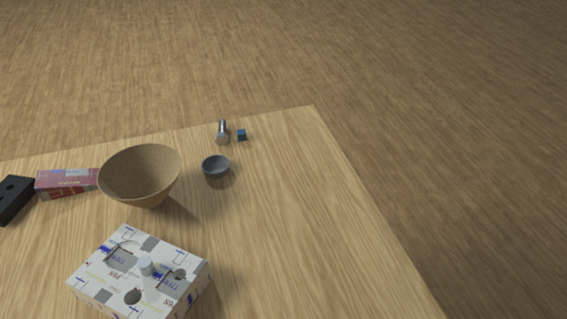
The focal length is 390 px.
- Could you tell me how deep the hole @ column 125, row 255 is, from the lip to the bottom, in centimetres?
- 0.3 centimeters
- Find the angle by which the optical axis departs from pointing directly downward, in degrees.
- 48°
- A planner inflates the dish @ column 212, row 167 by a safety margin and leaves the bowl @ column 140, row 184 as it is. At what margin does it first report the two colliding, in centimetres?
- 5.4 centimeters
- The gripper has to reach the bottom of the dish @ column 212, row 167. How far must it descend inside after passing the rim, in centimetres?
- 1.5 centimeters
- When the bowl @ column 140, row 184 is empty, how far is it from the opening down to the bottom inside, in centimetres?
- 6.7 centimeters
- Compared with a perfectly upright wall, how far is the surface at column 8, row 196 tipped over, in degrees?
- 89°
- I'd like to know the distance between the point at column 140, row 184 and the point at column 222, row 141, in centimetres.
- 17.7 centimeters
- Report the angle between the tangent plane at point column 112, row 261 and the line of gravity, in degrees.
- 89°
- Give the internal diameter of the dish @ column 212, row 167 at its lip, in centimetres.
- 4.8 centimeters
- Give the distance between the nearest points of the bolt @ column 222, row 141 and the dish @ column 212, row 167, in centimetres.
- 4.3 centimeters
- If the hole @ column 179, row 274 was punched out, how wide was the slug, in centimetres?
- 1.8 centimeters
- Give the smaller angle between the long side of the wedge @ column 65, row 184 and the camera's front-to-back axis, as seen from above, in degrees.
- 72°
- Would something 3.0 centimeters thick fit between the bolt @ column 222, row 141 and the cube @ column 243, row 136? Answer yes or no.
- no
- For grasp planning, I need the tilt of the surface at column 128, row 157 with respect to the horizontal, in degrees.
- 62°
